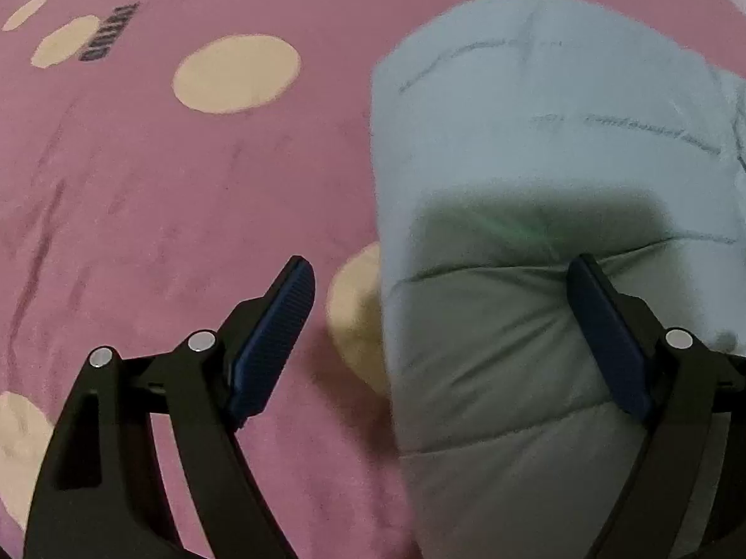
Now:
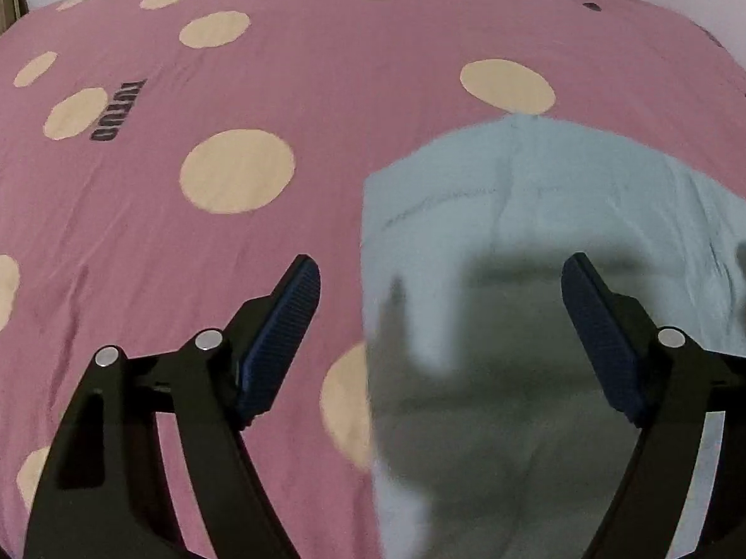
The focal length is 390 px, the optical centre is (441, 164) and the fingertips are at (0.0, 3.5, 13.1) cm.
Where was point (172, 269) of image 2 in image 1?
[157, 176]
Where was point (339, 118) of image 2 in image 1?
[346, 22]
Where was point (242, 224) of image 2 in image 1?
[239, 124]
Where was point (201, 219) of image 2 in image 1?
[193, 121]
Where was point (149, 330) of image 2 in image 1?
[126, 242]
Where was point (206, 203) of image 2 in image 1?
[199, 105]
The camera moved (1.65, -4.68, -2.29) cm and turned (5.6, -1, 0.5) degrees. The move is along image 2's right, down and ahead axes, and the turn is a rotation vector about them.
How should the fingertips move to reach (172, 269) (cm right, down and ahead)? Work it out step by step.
Match in image 1: (157, 176)
Lens distortion: too large to triangulate
Estimated depth ≈ 22.0 cm
Right of the camera ≈ -19.1 cm
Down from the camera ≈ 7.5 cm
From the fingertips = (right, down, depth) − fingertips = (-19.1, 7.5, 22.0) − (0.0, 3.5, 13.1) = (-19.1, 4.0, 8.9) cm
Is that point where the fingertips would close? no
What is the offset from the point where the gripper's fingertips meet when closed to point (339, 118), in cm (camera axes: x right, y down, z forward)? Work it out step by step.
Match in image 1: (346, 22)
Lens distortion: too large to triangulate
Estimated depth ≈ 34.8 cm
Right of the camera ≈ -9.4 cm
Down from the camera ≈ -4.2 cm
From the fingertips = (right, down, depth) − fingertips = (-9.4, -4.2, 34.8) − (0.0, 3.5, 13.1) = (-9.4, -7.7, 21.7) cm
Is that point where the fingertips would close? no
